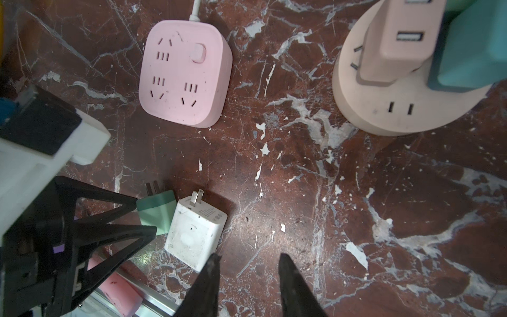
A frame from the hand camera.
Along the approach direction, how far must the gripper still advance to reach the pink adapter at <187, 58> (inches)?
Roughly 5.9 in.
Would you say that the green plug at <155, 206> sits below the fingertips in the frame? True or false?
False.
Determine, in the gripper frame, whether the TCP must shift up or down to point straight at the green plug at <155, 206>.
Down.
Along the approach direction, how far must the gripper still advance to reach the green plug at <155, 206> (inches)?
Roughly 4.2 in.
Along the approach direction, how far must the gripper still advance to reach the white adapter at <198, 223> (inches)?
Roughly 3.1 in.
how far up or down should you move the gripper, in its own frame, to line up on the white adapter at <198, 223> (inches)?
Down: 2.1 in.
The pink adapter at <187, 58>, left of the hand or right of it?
Left.
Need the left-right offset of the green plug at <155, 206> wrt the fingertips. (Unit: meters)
Left: 0.106 m.
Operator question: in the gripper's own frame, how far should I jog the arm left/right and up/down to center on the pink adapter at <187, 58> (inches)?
Left: 2.3 in, then up: 3.6 in.
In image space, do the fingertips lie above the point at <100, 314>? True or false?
True.
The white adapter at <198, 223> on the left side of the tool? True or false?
True.
